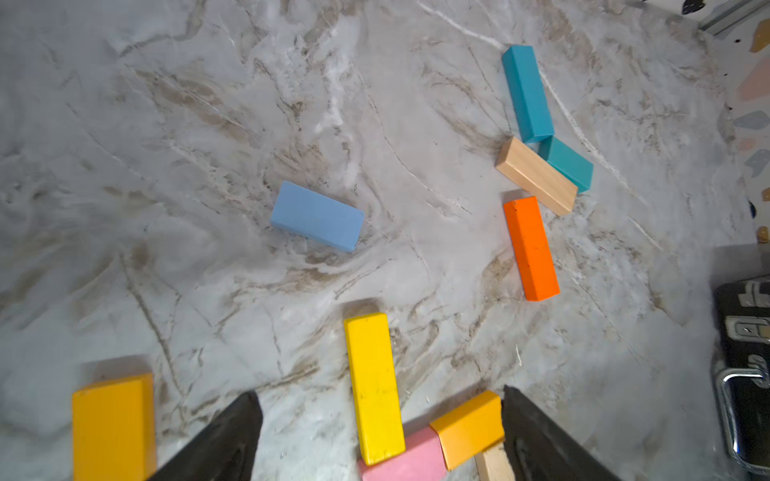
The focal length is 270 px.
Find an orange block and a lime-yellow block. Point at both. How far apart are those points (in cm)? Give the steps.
Orange block: at (522, 211), depth ~ 25.1 cm
Lime-yellow block: at (367, 334), depth ~ 19.0 cm
Offset in the image plane ~ 16.7 cm
Depth offset = 25.1 - 19.0 = 6.1 cm
Straight-line distance = sqrt(offset in the image plane**2 + depth offset**2) = sqrt(16.7**2 + 6.1**2) = 17.8 cm
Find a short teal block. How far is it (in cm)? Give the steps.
Position in the image: (557, 154)
Edges: (545, 139), (591, 183)
Apparent size = sqrt((591 - 545)**2 + (183 - 139)**2) = 64 px
Physical size ~ 6.8 cm
Distance from the camera = focal length * physical size / apparent size = 270 * 6.8 / 64 = 28.7 cm
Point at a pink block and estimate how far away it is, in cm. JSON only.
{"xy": [418, 465], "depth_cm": 18.9}
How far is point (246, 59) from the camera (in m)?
0.200
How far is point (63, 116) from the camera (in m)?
0.162
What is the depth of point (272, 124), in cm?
20.1
